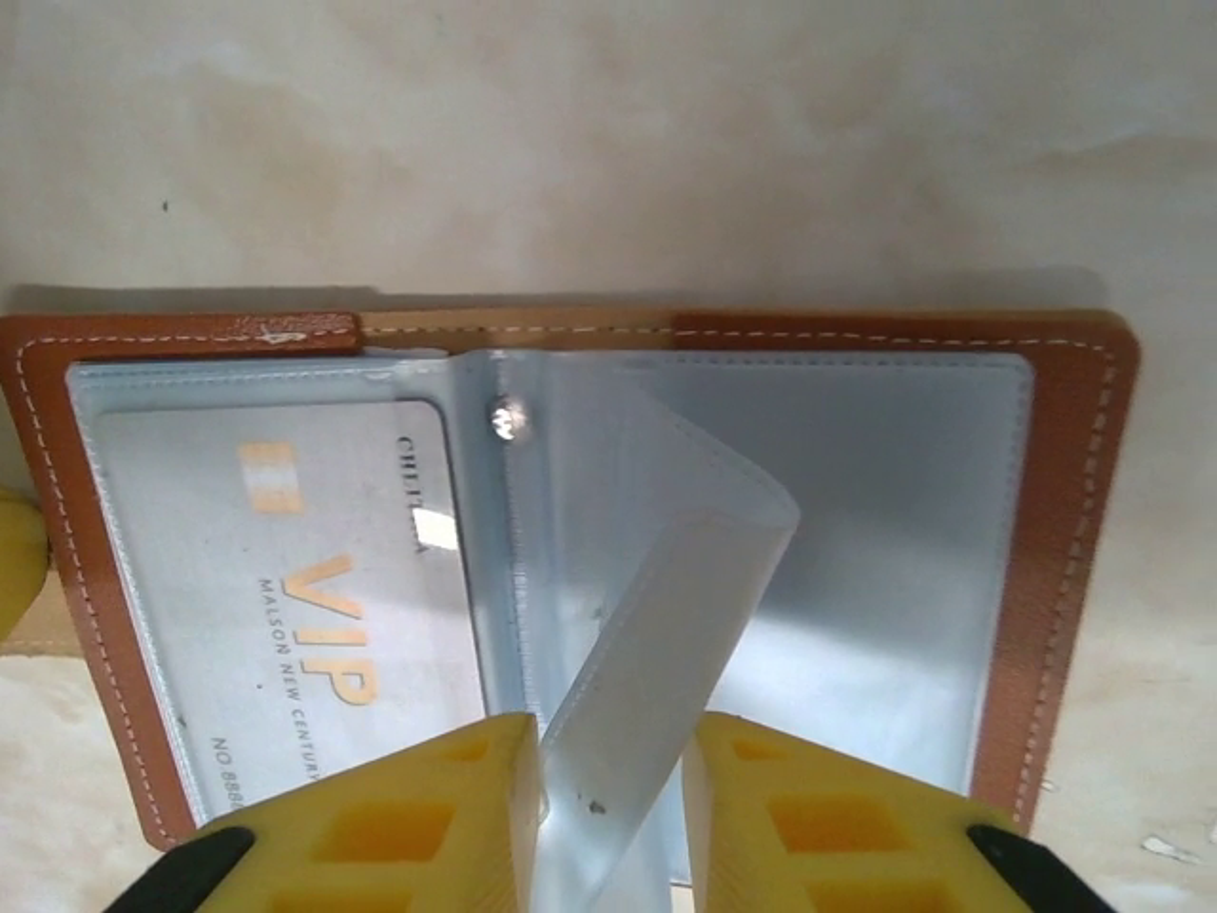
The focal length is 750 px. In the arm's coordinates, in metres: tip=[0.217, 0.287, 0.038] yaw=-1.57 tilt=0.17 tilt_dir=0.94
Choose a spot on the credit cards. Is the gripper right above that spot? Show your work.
Credit cards: pixel (286, 609)
Where the gripper would land: (616, 735)
Offset right in the picture ≈ -0.054 m
Offset up in the picture ≈ 0.004 m
Picture right, in the arm's axes = (cos(yaw), sin(yaw)) = (cos(-1.57), sin(-1.57)) = (0.001, -1.000)
Picture up, in the arm's axes = (-sin(yaw), cos(yaw)) = (1.000, 0.001)
Move = offset right · picture right + offset up · picture up = -0.054 · (0.001, -1.000) + 0.004 · (1.000, 0.001) = (0.004, 0.054) m
New position = tip + move = (0.217, 0.287) + (0.004, 0.054) = (0.221, 0.341) m
Distance to move = √(0.004² + 0.054²) = 0.054 m
Lined up (within 0.02 m)? 0.054 ≥ 0.02, so no
